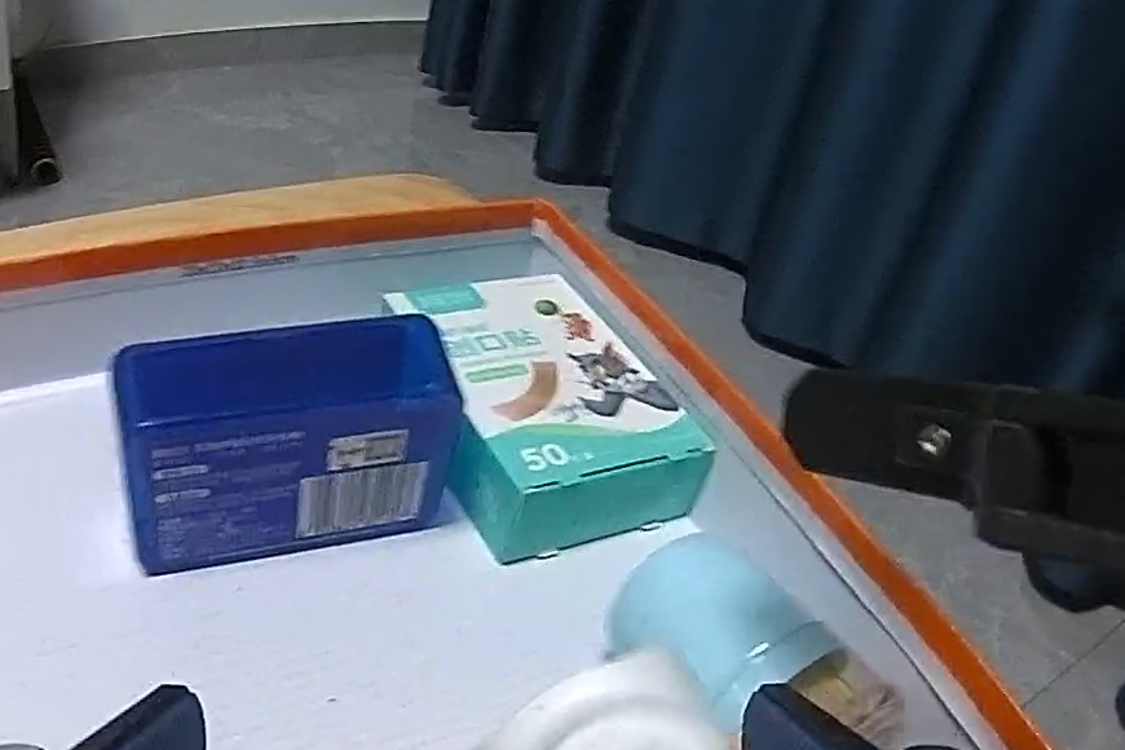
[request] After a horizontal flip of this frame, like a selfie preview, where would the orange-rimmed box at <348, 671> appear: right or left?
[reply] Right
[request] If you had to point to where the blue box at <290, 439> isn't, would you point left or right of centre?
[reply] Right
